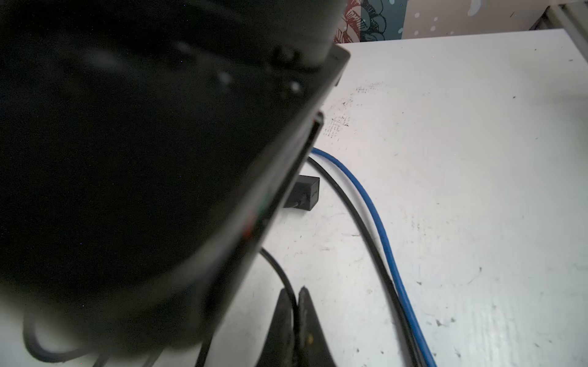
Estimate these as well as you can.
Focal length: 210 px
Quick one: how much further out is pixel (403, 104) than pixel (262, 309)?
A. 3 inches
B. 4 inches
C. 2 inches
D. 1 inch
Answer: B. 4 inches
Quick one: how much further out is pixel (379, 114) than pixel (464, 202)?
A. 4 inches
B. 2 inches
Answer: A. 4 inches
Need to know if pixel (354, 105) is further from the camera than pixel (332, 276).
A. Yes
B. No
Answer: A. Yes
